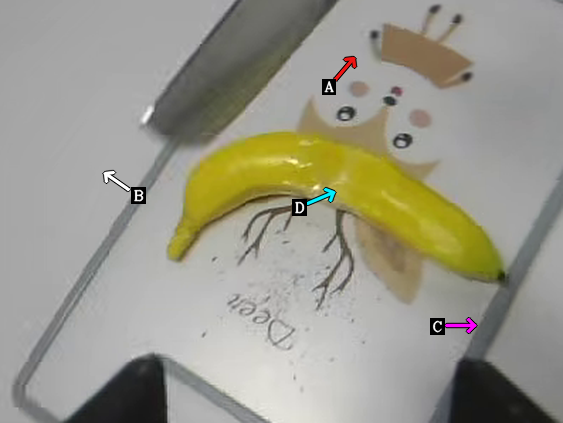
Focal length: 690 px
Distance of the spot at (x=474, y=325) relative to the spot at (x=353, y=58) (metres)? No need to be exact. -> 0.17 meters.
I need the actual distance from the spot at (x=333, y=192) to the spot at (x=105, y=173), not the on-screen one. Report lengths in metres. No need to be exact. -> 0.15 meters.
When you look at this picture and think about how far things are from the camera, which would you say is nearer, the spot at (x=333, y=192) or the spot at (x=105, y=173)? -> The spot at (x=333, y=192).
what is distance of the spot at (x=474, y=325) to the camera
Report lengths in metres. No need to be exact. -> 0.37 meters.
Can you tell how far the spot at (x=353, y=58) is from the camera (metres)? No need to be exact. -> 0.42 meters.
